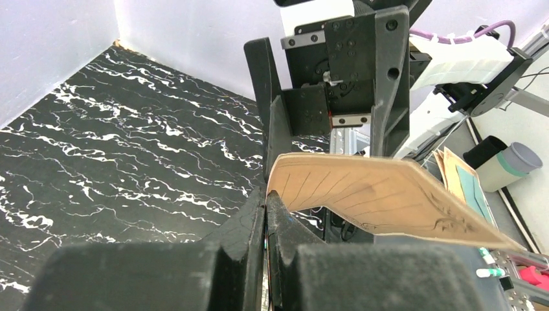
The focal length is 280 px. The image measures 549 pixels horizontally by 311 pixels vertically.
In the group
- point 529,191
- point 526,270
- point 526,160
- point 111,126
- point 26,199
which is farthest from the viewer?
point 529,191

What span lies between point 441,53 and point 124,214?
1.900ft

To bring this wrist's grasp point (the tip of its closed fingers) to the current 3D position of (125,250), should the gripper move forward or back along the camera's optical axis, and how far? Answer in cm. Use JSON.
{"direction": "back", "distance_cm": 11.7}

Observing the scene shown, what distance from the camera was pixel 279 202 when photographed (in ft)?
0.385

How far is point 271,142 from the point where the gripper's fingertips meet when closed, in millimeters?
81

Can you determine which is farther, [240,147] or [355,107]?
[240,147]

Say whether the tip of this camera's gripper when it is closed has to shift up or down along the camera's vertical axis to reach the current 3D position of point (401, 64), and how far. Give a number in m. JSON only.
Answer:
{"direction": "up", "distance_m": 0.084}

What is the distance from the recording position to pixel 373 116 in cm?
19.9

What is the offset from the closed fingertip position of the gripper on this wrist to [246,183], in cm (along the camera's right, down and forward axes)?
(-5.0, 4.2, 51.1)

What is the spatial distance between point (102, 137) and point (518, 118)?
10.832 feet

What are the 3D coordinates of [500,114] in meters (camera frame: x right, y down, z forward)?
(2.296, -0.437, 2.748)

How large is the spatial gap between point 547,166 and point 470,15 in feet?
7.640

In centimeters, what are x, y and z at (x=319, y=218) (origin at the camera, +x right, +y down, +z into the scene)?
(12.0, 14.2, 66.9)

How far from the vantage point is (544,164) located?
2194 mm

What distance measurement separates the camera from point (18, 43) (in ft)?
1.785

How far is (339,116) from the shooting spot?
26.3 centimetres

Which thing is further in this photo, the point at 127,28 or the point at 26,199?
the point at 127,28

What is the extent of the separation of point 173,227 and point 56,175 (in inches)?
9.62

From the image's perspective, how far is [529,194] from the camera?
2.224 metres

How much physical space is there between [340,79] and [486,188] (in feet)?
9.030

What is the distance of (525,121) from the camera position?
246.8 cm

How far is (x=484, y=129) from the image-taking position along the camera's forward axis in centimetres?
285.7

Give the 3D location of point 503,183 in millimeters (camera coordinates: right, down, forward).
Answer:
(1895, 206, 2238)

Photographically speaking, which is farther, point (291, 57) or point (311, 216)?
point (311, 216)

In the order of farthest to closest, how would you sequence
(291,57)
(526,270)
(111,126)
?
(526,270)
(111,126)
(291,57)

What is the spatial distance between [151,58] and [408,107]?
817 mm

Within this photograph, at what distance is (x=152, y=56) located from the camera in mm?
852
